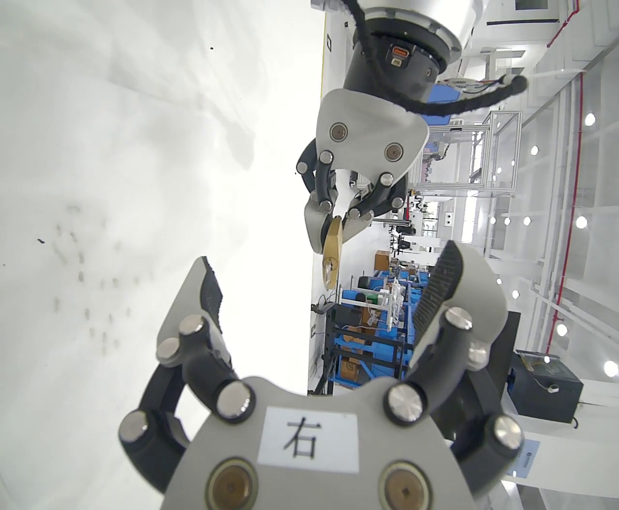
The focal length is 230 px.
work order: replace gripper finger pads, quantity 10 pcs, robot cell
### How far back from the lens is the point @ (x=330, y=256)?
0.17 metres

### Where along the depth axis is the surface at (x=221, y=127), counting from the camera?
0.26 metres

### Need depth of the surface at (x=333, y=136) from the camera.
0.15 metres

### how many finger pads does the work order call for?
10 pcs

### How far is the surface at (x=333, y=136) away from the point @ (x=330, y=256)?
0.08 metres

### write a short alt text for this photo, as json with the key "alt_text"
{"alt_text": "a wrist camera view of a robot gripper facing another gripper that holds a yellowish object, with a bright workshop behind"}

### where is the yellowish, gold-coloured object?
in the other gripper's jaws

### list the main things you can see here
two robot grippers, a white surface, a black cable, ceiling lights, workshop equipment

